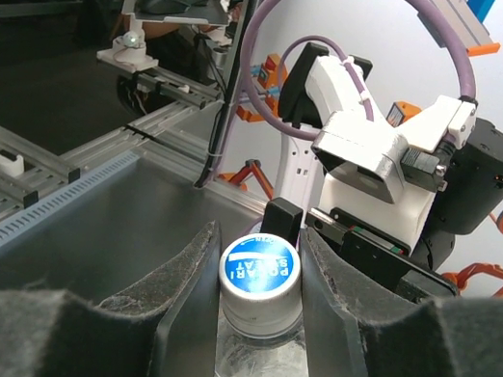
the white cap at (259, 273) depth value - 13 cm
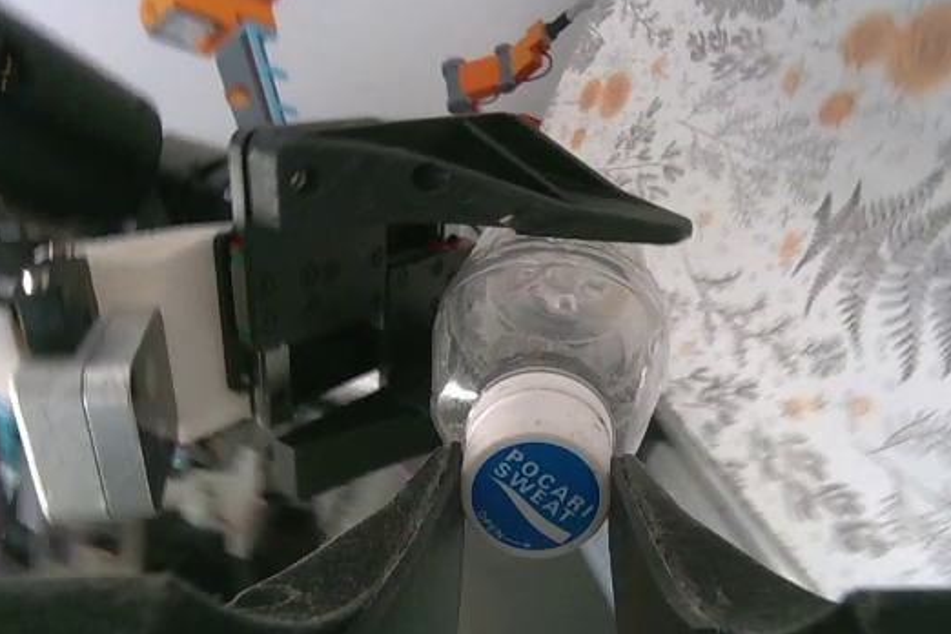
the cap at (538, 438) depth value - 13 cm
